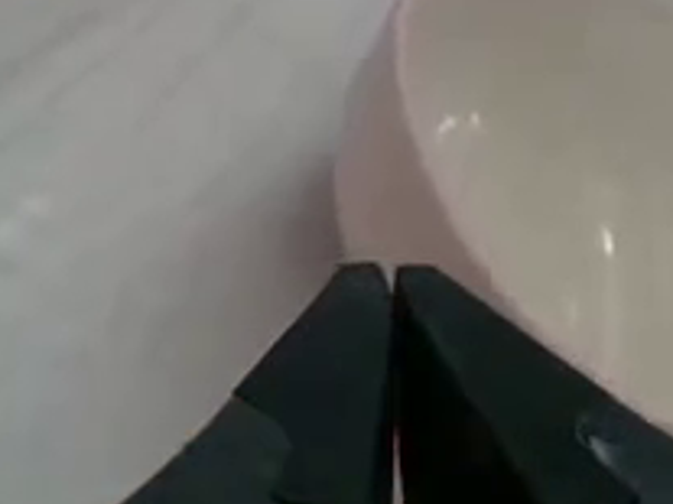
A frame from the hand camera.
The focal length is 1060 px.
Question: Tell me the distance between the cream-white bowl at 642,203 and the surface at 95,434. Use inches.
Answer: around 8.9 inches

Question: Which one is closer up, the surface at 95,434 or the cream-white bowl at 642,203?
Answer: the surface at 95,434

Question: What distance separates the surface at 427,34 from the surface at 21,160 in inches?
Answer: around 5.2 inches

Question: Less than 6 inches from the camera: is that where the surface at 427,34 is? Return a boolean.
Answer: false

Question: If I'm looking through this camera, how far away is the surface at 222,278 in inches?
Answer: around 12.8 inches

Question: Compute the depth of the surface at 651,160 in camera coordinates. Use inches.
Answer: around 15.6 inches

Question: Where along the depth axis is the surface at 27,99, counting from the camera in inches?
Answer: around 12.4 inches

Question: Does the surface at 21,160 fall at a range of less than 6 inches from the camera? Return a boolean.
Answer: false

